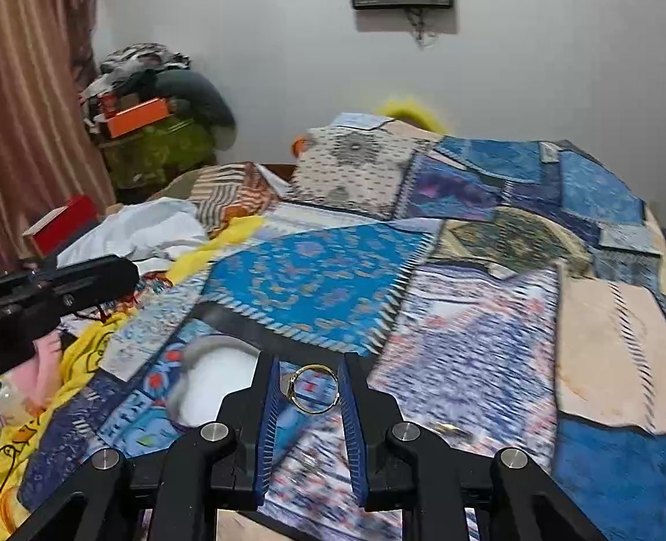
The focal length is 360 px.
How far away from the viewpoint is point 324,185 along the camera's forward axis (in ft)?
2.216

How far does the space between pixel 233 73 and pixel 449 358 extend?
174.6 cm

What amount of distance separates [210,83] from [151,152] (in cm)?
44.4

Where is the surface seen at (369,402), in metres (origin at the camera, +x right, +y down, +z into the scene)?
(0.010, 0.035, 0.091)

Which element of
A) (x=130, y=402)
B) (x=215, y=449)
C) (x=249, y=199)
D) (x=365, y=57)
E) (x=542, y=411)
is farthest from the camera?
(x=365, y=57)

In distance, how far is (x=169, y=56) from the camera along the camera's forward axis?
4.472 feet

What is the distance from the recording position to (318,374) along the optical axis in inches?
12.00

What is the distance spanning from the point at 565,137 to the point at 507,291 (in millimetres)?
1323

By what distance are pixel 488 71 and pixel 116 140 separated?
65.38 inches

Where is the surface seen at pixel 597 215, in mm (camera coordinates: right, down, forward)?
(523, -110, 553)

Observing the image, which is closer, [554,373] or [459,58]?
[554,373]

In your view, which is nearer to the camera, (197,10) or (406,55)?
(406,55)

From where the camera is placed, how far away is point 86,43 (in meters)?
1.383

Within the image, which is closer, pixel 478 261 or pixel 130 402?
pixel 130 402

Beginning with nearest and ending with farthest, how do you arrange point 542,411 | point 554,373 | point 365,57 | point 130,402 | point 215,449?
point 215,449 → point 542,411 → point 554,373 → point 130,402 → point 365,57

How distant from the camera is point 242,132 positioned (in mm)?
1727

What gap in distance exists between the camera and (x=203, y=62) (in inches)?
60.24

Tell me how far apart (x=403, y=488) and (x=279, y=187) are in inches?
41.97

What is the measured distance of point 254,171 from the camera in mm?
1091

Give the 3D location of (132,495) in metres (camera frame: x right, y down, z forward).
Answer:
(-0.043, 0.050, 0.058)

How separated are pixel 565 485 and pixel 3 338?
0.287 metres

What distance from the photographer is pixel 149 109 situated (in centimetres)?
129.6

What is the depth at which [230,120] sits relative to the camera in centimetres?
165.8
